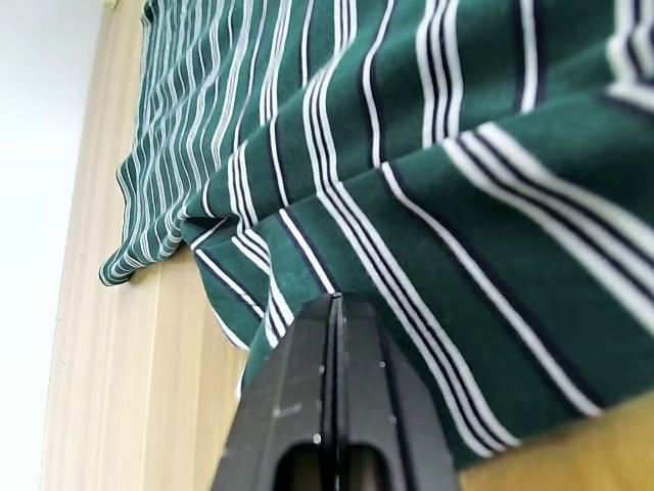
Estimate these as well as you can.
closer to camera (pixel <343, 216> vs pixel <582, 277>): Pixel <582, 277>.
pixel <636, 420> distance to camera: 69 millimetres.
depth to pixel <147, 115>: 320 millimetres.
range to pixel <435, 211>: 81 millimetres.
camera depth of pixel <605, 329>: 69 millimetres.
distance between pixel <582, 277> and pixel <636, 420>: 35 millimetres.
depth reading for pixel <497, 303>: 86 millimetres.
